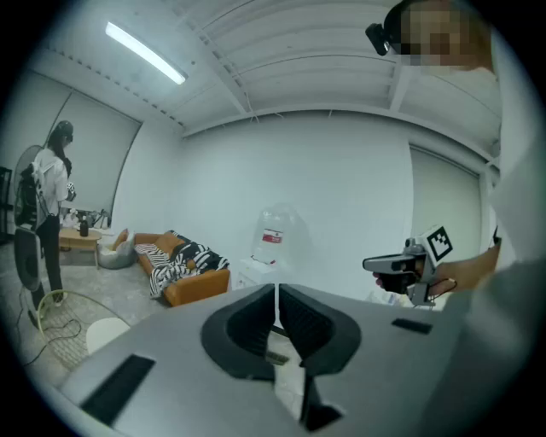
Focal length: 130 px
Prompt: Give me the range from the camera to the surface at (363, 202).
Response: about 1082 mm

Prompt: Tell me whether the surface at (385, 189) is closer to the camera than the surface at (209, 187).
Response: yes

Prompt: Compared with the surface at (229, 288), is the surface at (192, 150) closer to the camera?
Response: no

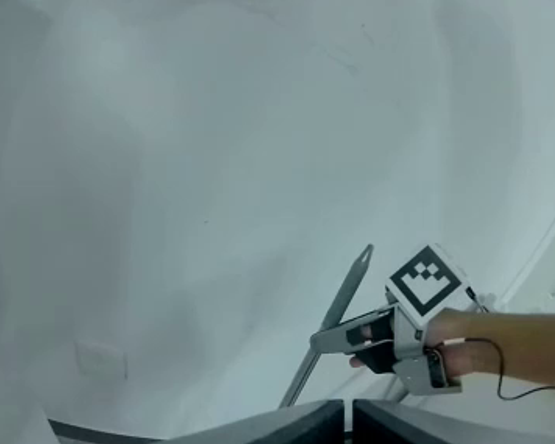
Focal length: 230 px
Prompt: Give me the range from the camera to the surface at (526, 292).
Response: about 567 mm

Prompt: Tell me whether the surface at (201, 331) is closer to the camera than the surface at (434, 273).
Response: no

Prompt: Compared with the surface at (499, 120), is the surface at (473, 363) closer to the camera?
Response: yes

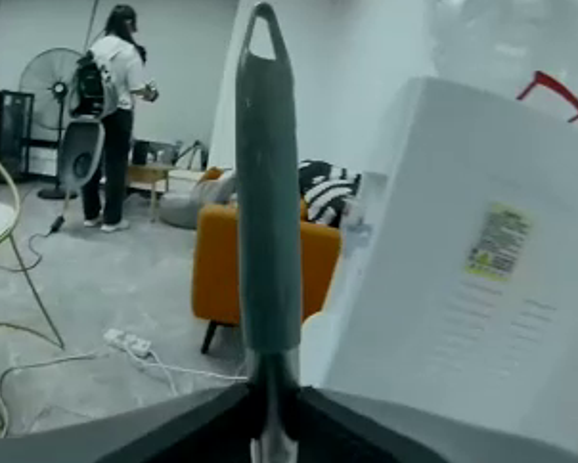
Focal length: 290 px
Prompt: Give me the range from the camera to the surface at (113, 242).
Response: about 1758 mm

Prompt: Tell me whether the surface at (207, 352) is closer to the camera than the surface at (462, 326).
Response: no

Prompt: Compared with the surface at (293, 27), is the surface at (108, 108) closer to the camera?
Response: yes

